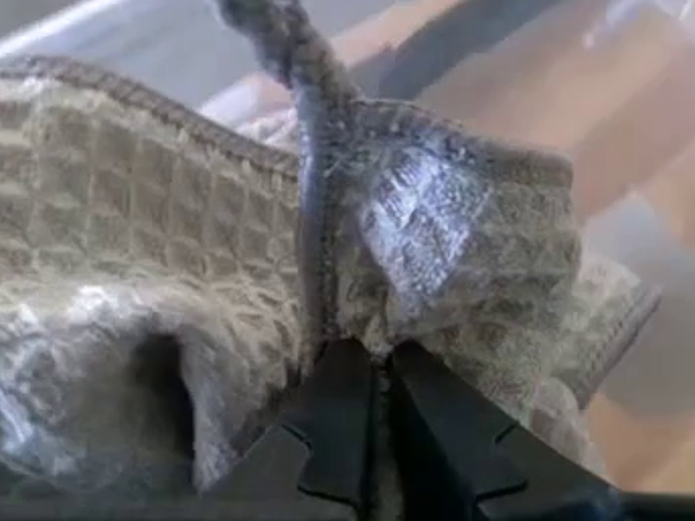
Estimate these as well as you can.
Where in the image can you see a beige towel?
(71, 256)

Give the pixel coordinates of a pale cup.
I can't answer that: there isn't a pale cup in the photo.

